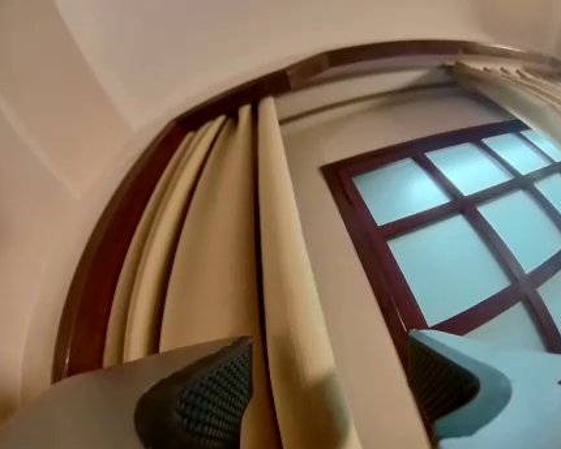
<question>Determine whether the spot at pixel (x=279, y=112) or the spot at pixel (x=294, y=85) is closer to the camera. Return JSON.</question>
<answer>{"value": "spot at pixel (x=294, y=85)"}</answer>
<question>Determine whether the spot at pixel (x=441, y=187) or the spot at pixel (x=365, y=379) is closer to the camera. Return JSON.</question>
<answer>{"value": "spot at pixel (x=365, y=379)"}</answer>
<question>Determine whether the spot at pixel (x=339, y=205) or the spot at pixel (x=409, y=407) is closer to the camera. Return JSON.</question>
<answer>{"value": "spot at pixel (x=409, y=407)"}</answer>
<question>what is distance of the spot at pixel (x=185, y=145) to the camera
I need it in m. A rough figure will do. Return JSON.</question>
<answer>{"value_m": 0.51}</answer>
<question>The spot at pixel (x=409, y=407) to the spot at pixel (x=339, y=205), how far (m)? A rough figure will do. Return JSON.</question>
<answer>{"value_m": 0.48}</answer>
<question>Between the spot at pixel (x=365, y=379) and the spot at pixel (x=294, y=85), how far is it (m)? A rough figure will do. Return JSON.</question>
<answer>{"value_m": 0.74}</answer>
